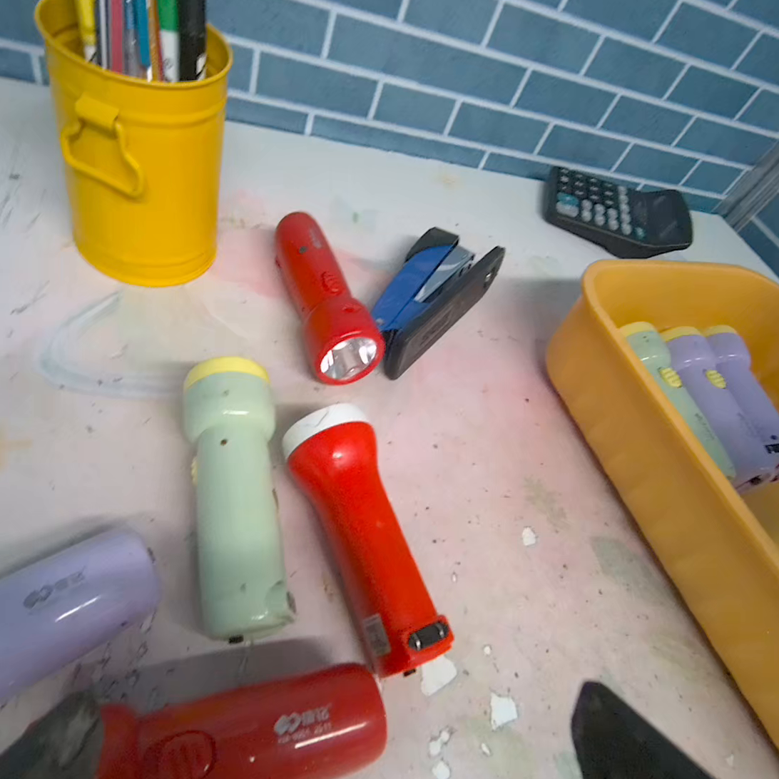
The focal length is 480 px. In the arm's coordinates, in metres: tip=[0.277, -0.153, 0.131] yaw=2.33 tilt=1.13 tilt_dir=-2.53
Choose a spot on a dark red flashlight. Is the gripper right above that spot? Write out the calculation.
Dark red flashlight: at (245, 740)
Where the gripper would land: (260, 736)
Error right in the picture: about -0.004 m
Error up in the picture: about -0.002 m
Picture right, in the arm's axes = (cos(yaw), sin(yaw)) = (cos(2.33), sin(2.33)) = (-0.688, 0.725)
Picture up, in the arm's axes = (-sin(yaw), cos(yaw)) = (-0.725, -0.688)
Move = error right * picture right + error up * picture up = -0.004 * (-0.688, 0.725) + (-0.002) * (-0.725, -0.688) = (0.004, -0.002) m
Goal = tip + move = (0.277, -0.153) + (0.004, -0.002) = (0.281, -0.155) m
Distance to move = sqrt(0.004^2 + (-0.002)^2) = 0.004 m
Lined up (within 0.02 m)? 0.004 < 0.02, so yes
